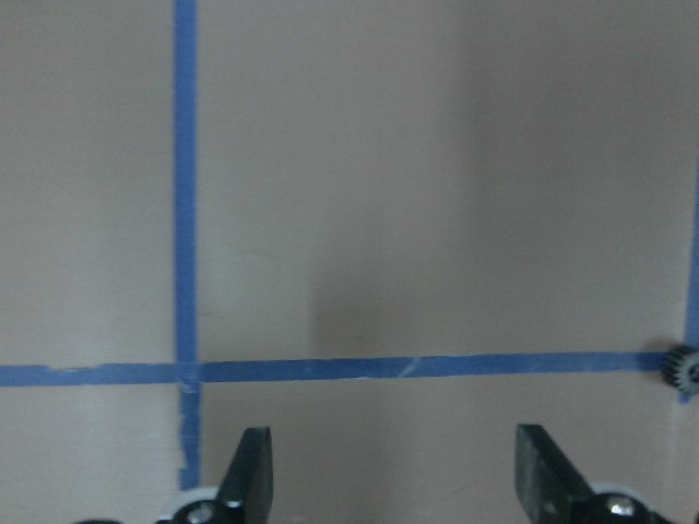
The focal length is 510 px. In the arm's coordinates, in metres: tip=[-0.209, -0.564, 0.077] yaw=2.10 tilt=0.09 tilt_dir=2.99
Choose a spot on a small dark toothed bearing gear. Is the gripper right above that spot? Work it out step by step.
Small dark toothed bearing gear: pixel (680, 362)
Going straight down, the gripper lands at: (370, 376)
Gap right in the picture: about 0.154 m
Gap up in the picture: about 0.002 m
Picture right, in the arm's axes = (cos(yaw), sin(yaw)) = (cos(2.10), sin(2.10)) = (-0.505, 0.863)
Picture up, in the arm's axes = (-sin(yaw), cos(yaw)) = (-0.863, -0.505)
Move = gap right * picture right + gap up * picture up = 0.154 * (-0.505, 0.863) + 0.002 * (-0.863, -0.505) = (-0.079, 0.132) m
New position = tip + move = (-0.209, -0.564) + (-0.079, 0.132) = (-0.288, -0.432) m
Distance to move = sqrt((-0.079)^2 + 0.132^2) = 0.154 m
Lined up (within 0.02 m)? 0.154 >= 0.02, so no
